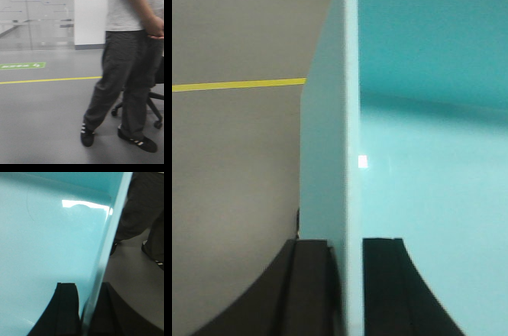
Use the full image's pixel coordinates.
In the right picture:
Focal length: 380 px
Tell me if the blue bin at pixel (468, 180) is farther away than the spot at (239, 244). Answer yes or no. no
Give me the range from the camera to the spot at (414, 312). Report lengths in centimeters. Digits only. 8.1
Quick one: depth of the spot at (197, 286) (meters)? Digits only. 1.170
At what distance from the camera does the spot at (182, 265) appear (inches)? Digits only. 50.5
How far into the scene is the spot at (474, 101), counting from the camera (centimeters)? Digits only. 25.6
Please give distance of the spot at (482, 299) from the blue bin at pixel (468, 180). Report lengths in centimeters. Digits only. 7.5
